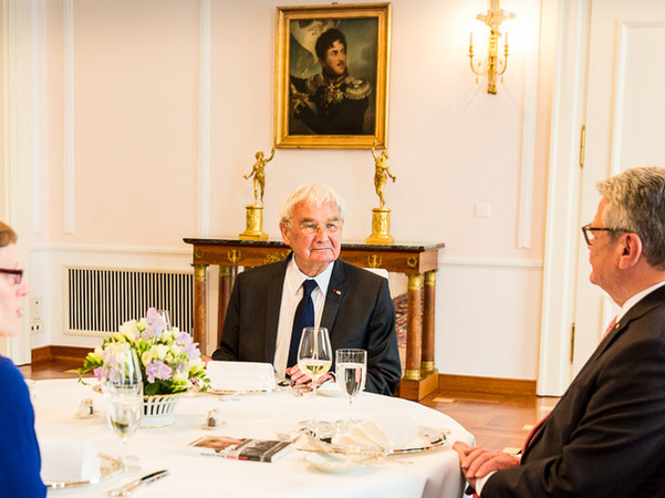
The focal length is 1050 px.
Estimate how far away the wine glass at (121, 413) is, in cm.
204.9
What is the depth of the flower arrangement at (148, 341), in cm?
242.4
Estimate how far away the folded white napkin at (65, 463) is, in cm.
210.7
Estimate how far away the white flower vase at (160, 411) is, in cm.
245.5
